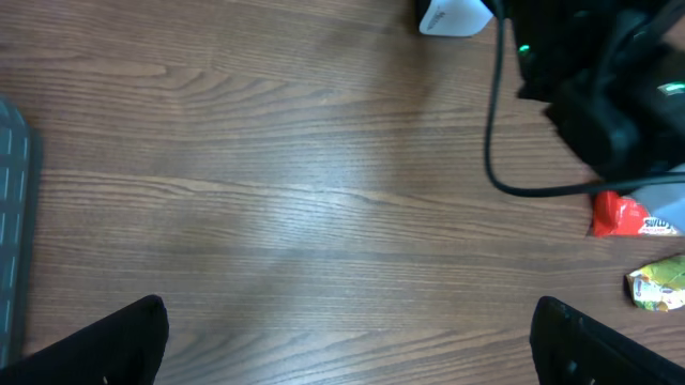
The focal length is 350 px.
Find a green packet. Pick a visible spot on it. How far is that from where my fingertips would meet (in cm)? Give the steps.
Where the fingertips would meet: at (340, 316), depth ≈ 9.5 cm
Green packet: at (655, 281), depth ≈ 47.0 cm
Ahead = object depth - fingertip depth = 47.0 - 9.5 = 37.5 cm
Right of the fingertips ≈ 42.7 cm
Down from the fingertips ≈ 8.7 cm
Straight-line distance = sqrt(ahead^2 + right^2 + down^2) = sqrt(37.5^2 + 42.7^2 + 8.7^2) = 57.5 cm
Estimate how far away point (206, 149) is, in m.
0.379
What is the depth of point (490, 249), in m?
0.444
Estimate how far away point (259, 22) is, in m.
0.405
